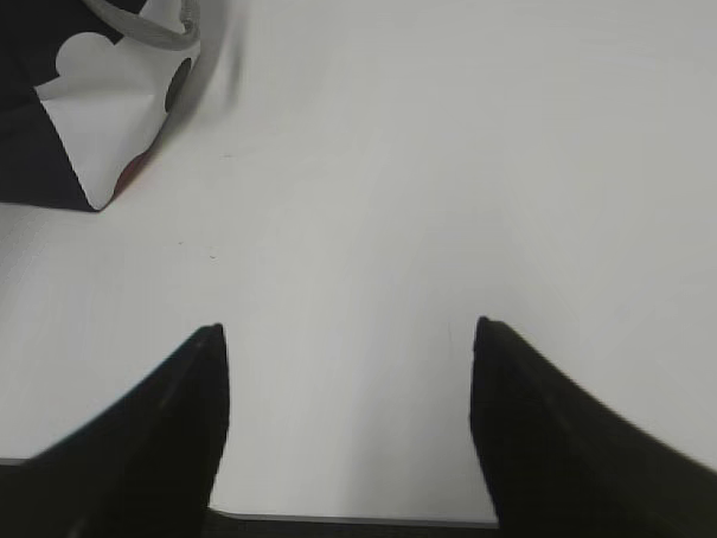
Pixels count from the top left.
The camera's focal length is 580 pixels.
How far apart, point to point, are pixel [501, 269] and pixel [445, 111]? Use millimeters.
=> 155 mm.
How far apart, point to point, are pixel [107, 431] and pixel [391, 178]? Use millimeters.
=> 366 mm.
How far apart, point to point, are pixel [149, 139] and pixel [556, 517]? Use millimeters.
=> 430 mm.
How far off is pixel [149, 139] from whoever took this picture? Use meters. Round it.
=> 0.44 m.
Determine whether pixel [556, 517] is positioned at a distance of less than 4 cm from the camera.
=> Nope.
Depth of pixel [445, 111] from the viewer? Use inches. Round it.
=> 18 in.
